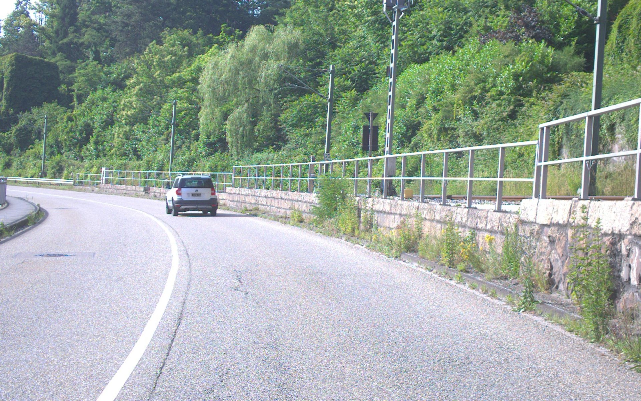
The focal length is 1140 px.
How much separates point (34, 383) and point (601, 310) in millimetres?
5085

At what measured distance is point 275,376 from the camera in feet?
29.5

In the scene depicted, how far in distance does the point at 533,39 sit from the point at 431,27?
59.8ft

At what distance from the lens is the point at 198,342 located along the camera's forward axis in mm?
10821

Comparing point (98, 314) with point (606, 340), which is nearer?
point (606, 340)

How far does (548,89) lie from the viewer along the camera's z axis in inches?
1967

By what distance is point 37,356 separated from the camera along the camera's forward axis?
9.95 meters

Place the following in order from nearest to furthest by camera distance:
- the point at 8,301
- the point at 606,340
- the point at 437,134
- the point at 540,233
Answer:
the point at 606,340 < the point at 8,301 < the point at 540,233 < the point at 437,134

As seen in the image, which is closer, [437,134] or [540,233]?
[540,233]

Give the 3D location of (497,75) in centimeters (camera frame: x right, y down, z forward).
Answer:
(816, -546, 5201)

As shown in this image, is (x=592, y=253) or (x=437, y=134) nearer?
(x=592, y=253)

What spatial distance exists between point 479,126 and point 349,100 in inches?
1109

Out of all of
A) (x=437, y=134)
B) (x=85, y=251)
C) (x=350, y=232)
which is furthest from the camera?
(x=437, y=134)

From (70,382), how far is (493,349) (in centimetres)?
387

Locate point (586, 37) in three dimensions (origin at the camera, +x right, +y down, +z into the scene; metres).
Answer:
(13.69, -8.03, 58.38)

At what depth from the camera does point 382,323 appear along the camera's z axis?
12164mm

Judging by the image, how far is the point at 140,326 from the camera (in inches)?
469

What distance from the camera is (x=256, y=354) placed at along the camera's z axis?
10.1 metres

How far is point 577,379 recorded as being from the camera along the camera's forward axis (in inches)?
346

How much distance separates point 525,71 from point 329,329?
4015 cm

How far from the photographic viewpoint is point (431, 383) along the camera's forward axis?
868cm

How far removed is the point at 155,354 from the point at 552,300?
211 inches

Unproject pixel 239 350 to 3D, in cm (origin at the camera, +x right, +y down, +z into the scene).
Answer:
(-71, 137, 1030)
